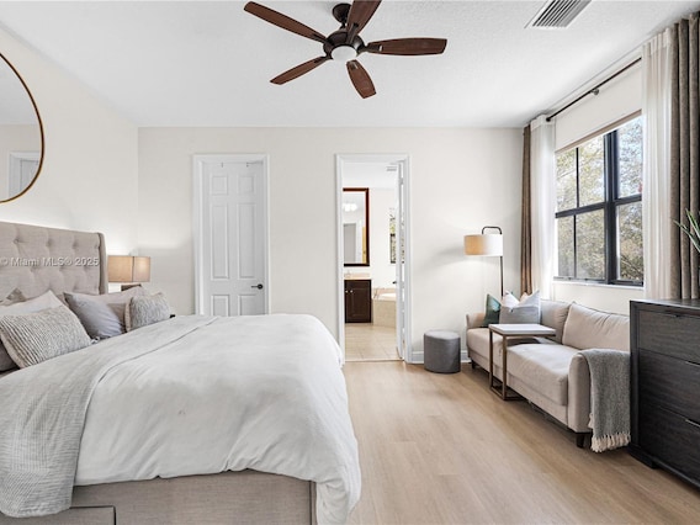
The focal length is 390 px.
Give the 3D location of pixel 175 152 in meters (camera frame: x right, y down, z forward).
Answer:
(-1.97, -1.24, 4.31)

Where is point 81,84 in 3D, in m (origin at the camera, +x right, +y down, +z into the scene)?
(-2.27, -1.51, 3.21)

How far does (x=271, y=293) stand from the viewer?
4.37 meters

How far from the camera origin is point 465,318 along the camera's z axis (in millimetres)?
4544

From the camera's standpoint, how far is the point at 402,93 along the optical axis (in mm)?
3557

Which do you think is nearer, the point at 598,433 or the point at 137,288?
the point at 598,433

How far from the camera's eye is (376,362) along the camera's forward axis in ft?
14.8

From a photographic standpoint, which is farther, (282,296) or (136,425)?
(282,296)

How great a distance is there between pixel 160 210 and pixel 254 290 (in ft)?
4.51

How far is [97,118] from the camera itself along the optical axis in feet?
11.4

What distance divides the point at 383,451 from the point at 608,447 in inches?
50.8

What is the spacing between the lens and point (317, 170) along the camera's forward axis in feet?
14.5

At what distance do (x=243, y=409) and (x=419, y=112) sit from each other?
3.56 metres

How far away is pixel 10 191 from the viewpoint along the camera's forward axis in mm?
2442

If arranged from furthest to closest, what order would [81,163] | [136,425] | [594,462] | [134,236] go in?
[134,236] → [81,163] → [594,462] → [136,425]

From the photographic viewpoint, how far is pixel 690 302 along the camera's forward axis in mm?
2200

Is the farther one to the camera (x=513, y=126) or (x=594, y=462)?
(x=513, y=126)

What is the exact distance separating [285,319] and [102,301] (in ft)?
4.04

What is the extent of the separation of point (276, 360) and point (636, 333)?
2.09 metres

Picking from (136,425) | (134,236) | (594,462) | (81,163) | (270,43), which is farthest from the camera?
(134,236)

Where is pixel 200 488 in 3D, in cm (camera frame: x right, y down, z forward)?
(-53, 80, 136)

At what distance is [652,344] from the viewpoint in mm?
2222

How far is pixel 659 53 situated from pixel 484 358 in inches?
106
